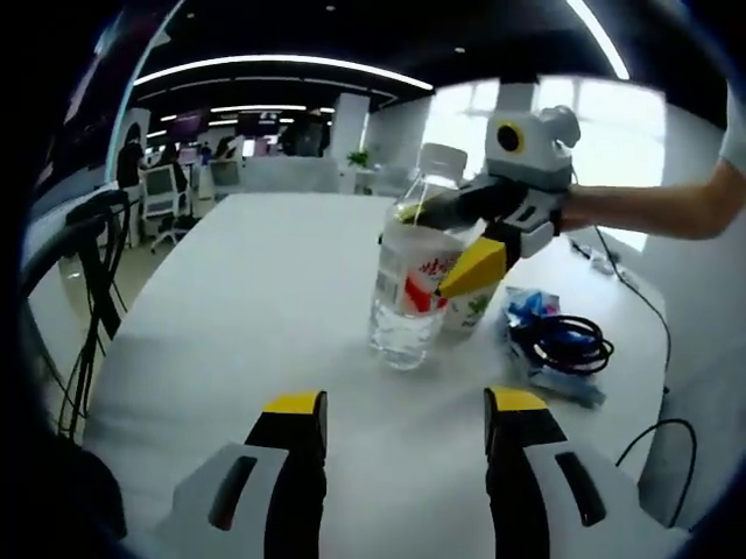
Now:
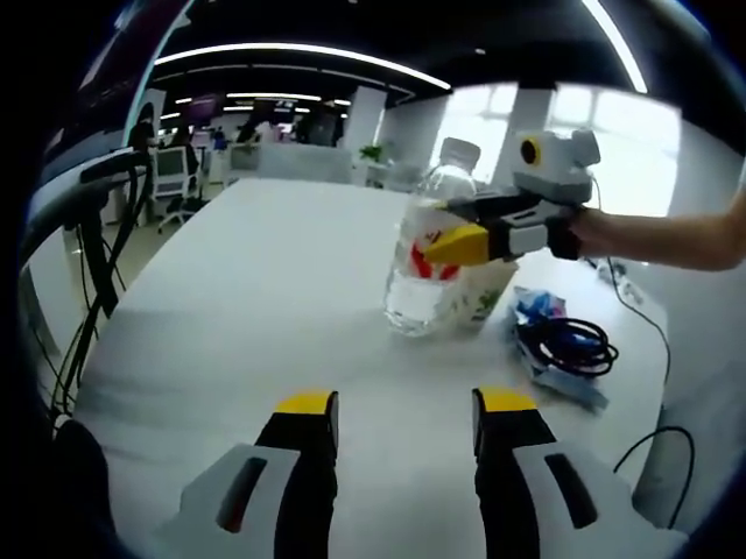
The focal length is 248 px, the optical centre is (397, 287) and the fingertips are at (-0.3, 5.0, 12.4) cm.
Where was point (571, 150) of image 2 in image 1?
[554, 131]
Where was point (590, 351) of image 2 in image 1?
[585, 348]
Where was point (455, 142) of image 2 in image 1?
[435, 149]
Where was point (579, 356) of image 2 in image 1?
[574, 355]
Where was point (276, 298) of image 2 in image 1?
[268, 317]
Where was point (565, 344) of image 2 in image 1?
[560, 342]
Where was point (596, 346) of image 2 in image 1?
[590, 342]
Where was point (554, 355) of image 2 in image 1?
[548, 355]
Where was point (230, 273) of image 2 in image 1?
[222, 294]
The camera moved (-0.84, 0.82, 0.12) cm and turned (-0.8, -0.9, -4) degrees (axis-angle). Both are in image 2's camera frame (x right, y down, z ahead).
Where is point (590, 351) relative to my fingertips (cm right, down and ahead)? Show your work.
Same point in image 1: (585, 348)
Lens distortion: too large to triangulate
Estimated depth ≈ 19.7 cm
Right of the camera ≈ 20.4 cm
Down from the camera ≈ 6.7 cm
Offset = (right, down, depth) − fingertips = (20.4, 6.7, 19.7) − (-0.3, 5.0, 12.4) = (20.7, 1.7, 7.3) cm
Would closing now pinch that exact spot? no
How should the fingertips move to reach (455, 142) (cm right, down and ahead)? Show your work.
Same point in image 1: (435, 149)
Lens distortion: too large to triangulate
Estimated depth ≈ 15.8 cm
Right of the camera ≈ 4.3 cm
Down from the camera ≈ -10.8 cm
Offset = (right, down, depth) − fingertips = (4.3, -10.8, 15.8) − (-0.3, 5.0, 12.4) = (4.6, -15.8, 3.4) cm
Would closing now pinch that exact spot? no
